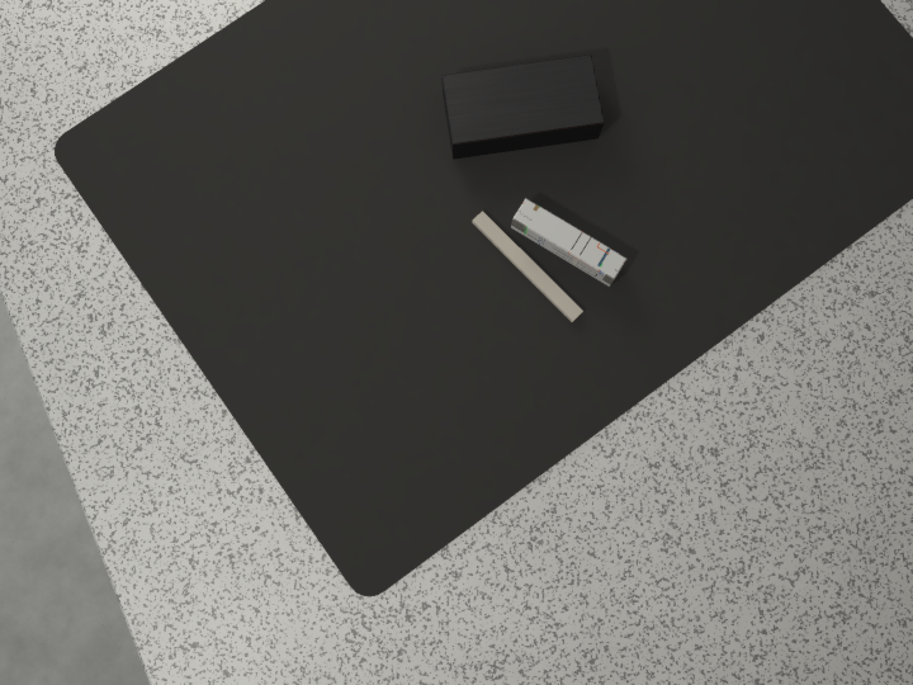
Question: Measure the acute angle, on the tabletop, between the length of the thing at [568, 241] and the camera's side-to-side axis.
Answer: 32 deg.

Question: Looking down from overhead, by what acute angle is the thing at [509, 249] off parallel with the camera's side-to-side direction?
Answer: 46 deg.

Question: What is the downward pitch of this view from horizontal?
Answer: 81 deg.

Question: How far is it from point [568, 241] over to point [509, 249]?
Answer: 4.3 cm.

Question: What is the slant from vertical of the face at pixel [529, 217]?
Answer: 89 deg.

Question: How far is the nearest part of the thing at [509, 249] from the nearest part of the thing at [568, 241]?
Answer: 0.7 cm.

